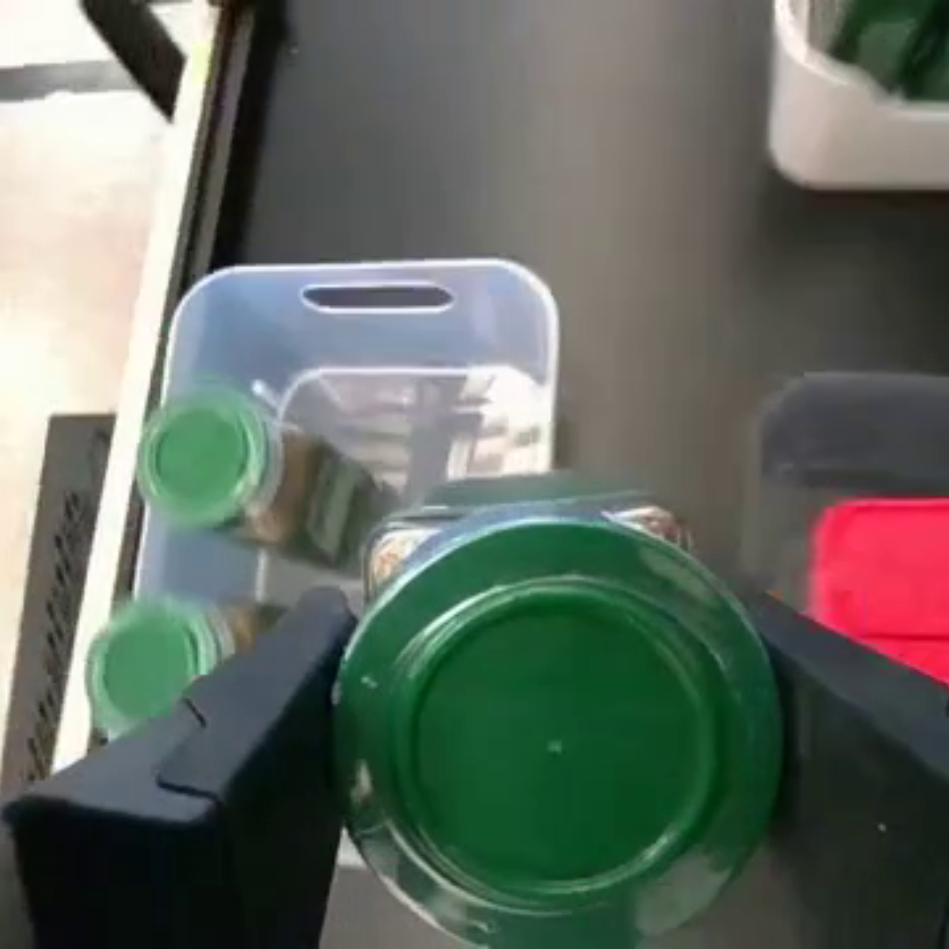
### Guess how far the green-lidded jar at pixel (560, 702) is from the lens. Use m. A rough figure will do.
about 0.08 m

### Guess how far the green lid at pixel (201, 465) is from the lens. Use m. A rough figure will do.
about 0.26 m

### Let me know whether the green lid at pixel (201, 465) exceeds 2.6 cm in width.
yes

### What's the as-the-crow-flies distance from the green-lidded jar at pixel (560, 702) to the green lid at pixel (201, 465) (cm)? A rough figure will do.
about 20 cm

